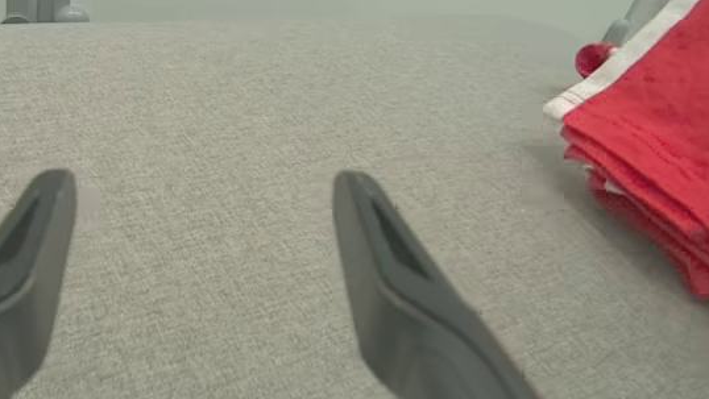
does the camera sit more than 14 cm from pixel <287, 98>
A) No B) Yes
B
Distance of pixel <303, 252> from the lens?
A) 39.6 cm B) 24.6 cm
B
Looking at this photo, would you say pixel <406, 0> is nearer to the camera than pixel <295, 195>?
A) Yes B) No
B
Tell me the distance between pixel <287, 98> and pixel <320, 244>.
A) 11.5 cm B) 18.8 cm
A
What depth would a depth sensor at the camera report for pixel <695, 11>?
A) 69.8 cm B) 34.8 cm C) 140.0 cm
B
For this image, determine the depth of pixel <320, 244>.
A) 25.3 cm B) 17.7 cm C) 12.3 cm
A
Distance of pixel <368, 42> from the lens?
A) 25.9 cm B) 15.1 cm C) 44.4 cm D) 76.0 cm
C
